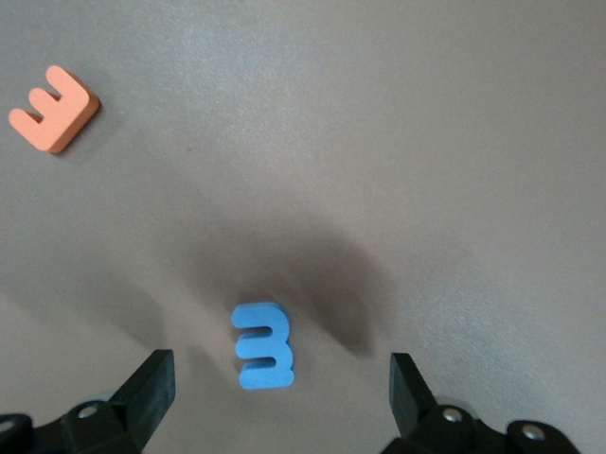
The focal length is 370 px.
depth of point [555, 167]
I need it in inches. Digits only.
6.2

depth of point [381, 254]
I need it in inches. Digits only.
6.4

depth of point [320, 311]
I need it in inches. Digits only.
6.5

